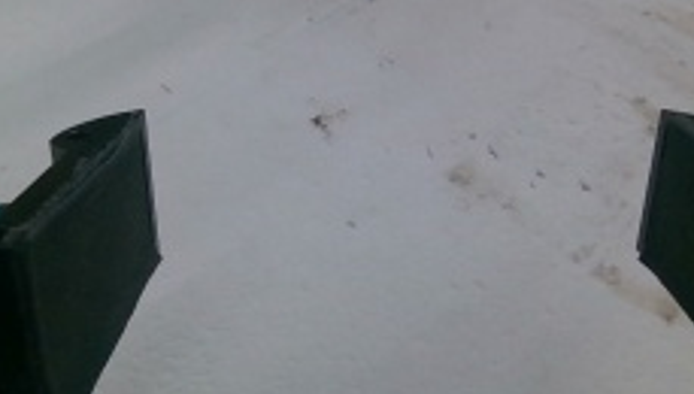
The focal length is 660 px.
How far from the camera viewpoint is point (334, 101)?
0.751ft

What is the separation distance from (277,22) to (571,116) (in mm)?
117

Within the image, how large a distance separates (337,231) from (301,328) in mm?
32

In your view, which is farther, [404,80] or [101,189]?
[404,80]

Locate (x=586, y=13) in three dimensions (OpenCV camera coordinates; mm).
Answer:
(99, -76, 266)

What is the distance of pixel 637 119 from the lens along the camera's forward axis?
0.227m

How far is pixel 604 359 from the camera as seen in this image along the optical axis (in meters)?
0.171

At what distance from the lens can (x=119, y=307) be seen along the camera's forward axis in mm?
91

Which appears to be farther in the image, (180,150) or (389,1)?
(389,1)

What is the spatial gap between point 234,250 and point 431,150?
0.072m

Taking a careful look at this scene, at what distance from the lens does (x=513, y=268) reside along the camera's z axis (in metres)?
0.188

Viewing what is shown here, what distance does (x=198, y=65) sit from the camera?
0.240 metres

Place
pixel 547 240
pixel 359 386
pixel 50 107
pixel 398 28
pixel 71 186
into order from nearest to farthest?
pixel 71 186 < pixel 359 386 < pixel 547 240 < pixel 50 107 < pixel 398 28

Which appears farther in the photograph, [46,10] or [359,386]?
[46,10]

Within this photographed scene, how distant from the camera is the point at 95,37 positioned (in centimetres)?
24.9

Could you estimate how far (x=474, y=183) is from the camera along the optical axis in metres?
0.207

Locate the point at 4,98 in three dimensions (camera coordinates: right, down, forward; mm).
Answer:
(-120, -35, 227)

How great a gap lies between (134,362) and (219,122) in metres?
0.086

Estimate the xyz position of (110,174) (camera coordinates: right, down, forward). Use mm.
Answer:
(-32, -3, 87)

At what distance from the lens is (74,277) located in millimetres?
78

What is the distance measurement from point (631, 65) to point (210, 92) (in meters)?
0.157

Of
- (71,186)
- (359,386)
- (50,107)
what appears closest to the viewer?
(71,186)

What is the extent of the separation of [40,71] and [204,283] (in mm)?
115
